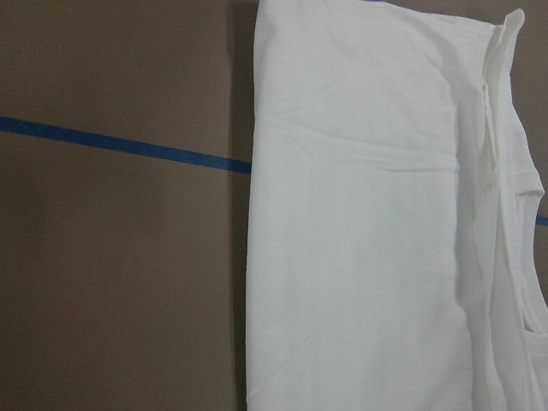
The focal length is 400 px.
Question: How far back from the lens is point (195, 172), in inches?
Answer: ~12 inches

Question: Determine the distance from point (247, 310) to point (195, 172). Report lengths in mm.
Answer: ~114 millimeters

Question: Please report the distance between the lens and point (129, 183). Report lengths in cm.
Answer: ~30 centimeters

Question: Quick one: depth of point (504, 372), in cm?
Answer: ~38 centimeters

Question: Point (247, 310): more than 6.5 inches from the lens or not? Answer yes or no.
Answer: yes

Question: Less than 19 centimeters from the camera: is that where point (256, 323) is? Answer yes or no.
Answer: no

